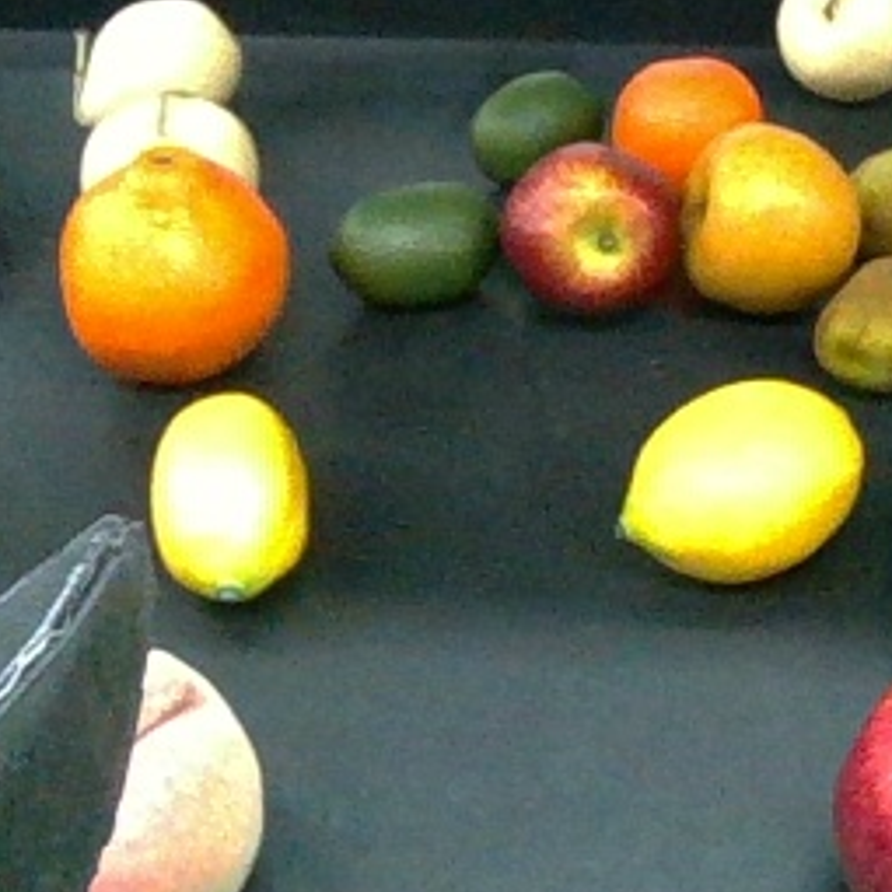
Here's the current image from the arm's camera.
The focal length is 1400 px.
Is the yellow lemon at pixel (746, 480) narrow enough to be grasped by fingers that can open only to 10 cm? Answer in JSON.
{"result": true}
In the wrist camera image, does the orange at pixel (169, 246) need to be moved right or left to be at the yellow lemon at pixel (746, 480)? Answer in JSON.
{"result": "right"}
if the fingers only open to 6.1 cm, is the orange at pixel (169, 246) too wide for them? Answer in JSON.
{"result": true}
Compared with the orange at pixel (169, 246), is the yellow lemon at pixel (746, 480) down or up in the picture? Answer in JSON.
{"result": "down"}
